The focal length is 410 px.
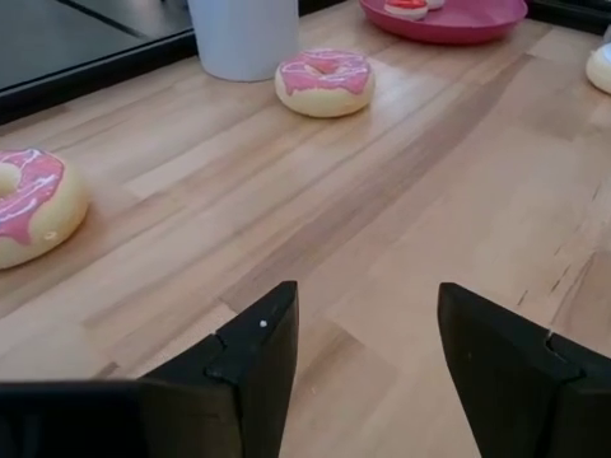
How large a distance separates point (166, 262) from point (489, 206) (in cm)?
19.5

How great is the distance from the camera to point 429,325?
0.632 feet

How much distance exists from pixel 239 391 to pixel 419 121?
1.003 ft

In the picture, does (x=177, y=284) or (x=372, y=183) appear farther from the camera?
(x=372, y=183)

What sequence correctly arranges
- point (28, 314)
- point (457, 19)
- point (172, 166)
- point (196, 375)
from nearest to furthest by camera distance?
point (196, 375) < point (28, 314) < point (172, 166) < point (457, 19)

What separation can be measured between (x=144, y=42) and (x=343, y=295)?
1.086 ft

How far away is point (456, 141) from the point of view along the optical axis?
30.5cm

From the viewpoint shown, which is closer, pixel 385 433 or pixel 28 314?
pixel 385 433

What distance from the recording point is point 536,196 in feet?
0.848

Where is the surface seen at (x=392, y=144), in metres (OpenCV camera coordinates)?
(0.066, -0.063, 0.305)

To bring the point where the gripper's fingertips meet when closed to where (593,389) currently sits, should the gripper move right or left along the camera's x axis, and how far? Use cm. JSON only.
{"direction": "right", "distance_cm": 2.1}

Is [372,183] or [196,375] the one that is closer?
[196,375]

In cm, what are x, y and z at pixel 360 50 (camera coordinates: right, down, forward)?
(5.9, -18.9, 43.4)

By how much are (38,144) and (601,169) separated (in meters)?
0.406

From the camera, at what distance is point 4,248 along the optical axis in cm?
21.2

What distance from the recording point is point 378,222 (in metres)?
0.244

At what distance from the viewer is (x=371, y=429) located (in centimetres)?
16.0

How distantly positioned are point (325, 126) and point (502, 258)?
0.169 metres

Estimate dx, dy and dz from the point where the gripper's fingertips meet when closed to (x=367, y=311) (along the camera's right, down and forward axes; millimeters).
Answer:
(13, 20, 91)

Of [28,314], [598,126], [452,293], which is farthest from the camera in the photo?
[598,126]

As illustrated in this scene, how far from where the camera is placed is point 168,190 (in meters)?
0.270

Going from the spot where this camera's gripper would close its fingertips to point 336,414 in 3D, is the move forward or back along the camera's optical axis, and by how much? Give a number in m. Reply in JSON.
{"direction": "forward", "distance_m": 0.056}

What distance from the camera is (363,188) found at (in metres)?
0.267

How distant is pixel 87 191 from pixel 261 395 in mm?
222

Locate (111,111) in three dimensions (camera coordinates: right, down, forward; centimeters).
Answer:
(-15.7, -9.6, 34.5)

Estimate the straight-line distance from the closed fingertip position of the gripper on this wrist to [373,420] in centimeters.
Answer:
7.9

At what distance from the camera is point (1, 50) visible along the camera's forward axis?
8.754 ft
